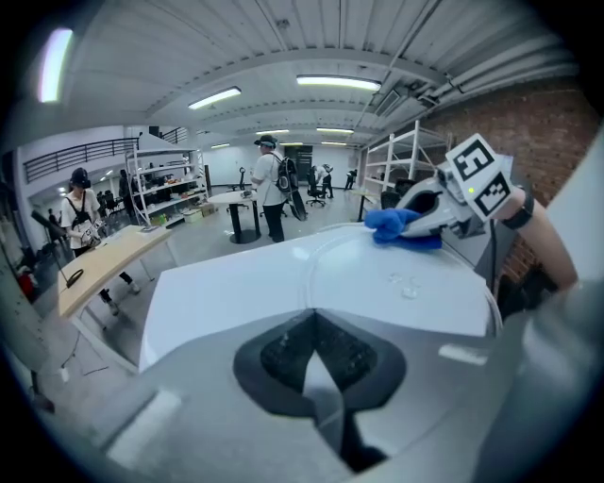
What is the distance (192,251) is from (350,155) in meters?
5.612

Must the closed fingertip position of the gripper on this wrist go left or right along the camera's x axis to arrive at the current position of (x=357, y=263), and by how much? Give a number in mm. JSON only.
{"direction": "right", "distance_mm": 55}

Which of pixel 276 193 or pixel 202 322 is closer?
pixel 202 322

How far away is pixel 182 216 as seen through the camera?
295.7 centimetres

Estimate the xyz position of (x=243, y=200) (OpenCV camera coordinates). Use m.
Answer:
(-0.863, -0.524, 1.782)

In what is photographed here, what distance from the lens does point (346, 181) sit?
5146mm

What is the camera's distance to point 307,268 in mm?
164

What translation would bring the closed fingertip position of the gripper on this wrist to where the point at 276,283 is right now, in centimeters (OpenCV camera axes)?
(-4.2, -0.5, 3.7)

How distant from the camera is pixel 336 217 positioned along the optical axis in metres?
3.375

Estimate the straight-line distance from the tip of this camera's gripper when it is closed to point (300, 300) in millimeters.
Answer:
30

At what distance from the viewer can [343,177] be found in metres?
5.101

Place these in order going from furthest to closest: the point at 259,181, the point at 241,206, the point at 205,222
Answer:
the point at 241,206 → the point at 205,222 → the point at 259,181

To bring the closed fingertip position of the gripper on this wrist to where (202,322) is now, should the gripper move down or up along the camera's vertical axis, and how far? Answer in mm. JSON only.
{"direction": "down", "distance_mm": 26}

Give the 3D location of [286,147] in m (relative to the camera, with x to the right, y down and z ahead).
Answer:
(-0.821, -3.528, 4.854)

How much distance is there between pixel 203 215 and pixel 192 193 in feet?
2.287

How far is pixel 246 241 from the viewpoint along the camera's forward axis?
2.219 metres

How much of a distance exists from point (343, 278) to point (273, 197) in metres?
1.802

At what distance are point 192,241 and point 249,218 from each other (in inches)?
54.60

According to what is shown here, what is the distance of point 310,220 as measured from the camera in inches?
124.17

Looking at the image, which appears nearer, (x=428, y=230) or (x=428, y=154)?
(x=428, y=230)

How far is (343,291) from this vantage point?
0.143 metres

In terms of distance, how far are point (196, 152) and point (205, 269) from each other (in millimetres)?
4821

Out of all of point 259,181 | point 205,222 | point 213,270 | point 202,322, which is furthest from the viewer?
point 205,222

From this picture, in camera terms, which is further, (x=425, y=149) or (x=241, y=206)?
(x=241, y=206)

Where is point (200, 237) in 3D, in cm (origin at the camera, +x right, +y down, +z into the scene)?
(-207.6, -3.5, 235.6)

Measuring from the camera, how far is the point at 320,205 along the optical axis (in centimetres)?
425.8

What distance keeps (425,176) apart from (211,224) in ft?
14.955
